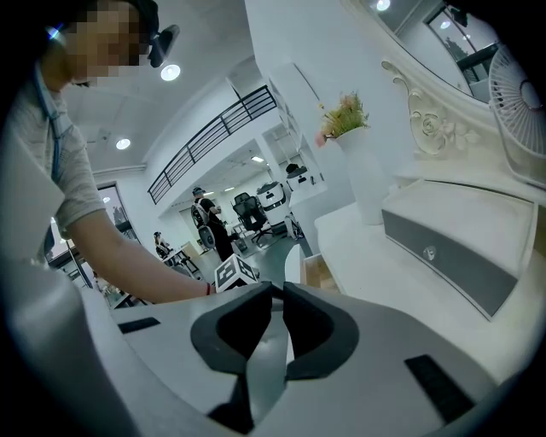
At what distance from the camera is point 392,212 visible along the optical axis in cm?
18.4

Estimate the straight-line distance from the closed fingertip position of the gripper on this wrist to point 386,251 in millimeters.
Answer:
239

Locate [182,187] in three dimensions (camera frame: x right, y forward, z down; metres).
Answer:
(-3.202, 3.755, -1.103)

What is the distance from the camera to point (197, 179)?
3.582 metres

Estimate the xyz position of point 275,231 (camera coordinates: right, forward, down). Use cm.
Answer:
(0.2, 282.1, 26.9)

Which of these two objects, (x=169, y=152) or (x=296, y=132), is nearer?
(x=296, y=132)

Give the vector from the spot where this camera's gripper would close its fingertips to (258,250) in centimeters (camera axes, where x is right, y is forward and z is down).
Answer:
(-36.1, 248.7, 58.5)

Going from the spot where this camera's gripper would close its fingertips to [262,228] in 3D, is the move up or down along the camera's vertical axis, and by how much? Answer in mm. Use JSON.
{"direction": "down", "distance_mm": 162}

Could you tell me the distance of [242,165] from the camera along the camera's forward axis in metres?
4.081

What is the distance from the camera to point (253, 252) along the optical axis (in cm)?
260.5

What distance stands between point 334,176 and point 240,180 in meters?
4.612

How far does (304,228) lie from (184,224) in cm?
595.8

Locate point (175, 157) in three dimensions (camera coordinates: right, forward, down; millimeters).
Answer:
(-3417, 3459, -2113)

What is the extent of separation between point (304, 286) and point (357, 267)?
18.1cm

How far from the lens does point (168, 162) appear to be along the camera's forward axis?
11.757 feet

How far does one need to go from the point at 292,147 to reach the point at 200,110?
3.130m

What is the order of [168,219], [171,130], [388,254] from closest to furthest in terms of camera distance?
[388,254]
[171,130]
[168,219]

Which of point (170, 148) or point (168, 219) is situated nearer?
point (170, 148)

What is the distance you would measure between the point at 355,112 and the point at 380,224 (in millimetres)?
271

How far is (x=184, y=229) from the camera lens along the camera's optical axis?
16.813ft

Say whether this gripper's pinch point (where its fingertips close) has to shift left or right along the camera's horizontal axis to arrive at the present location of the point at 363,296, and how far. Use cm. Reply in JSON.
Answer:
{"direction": "right", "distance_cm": 14.0}

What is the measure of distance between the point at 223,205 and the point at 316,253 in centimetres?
483.2

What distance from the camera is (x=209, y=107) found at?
9.318ft

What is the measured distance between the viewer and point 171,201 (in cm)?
403.1

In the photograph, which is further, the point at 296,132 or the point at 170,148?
the point at 170,148

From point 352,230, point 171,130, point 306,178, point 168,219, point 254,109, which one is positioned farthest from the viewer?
point 168,219

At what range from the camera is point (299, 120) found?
0.859m
